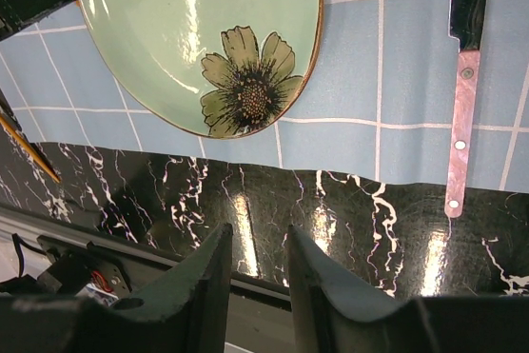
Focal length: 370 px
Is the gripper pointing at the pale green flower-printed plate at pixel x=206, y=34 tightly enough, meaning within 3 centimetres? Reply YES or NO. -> NO
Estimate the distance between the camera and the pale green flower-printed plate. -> Roughly 28 centimetres
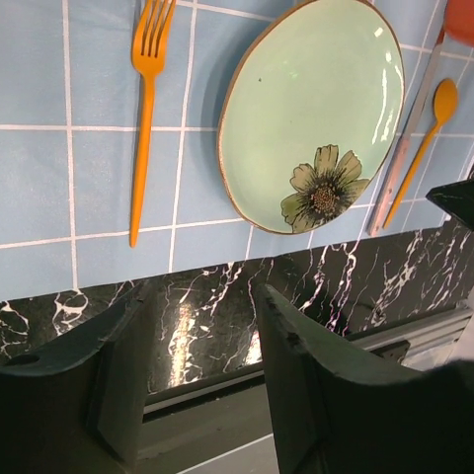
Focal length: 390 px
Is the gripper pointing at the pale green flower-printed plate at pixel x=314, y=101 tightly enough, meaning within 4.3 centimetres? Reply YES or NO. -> NO
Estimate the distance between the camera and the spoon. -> Roughly 41 centimetres
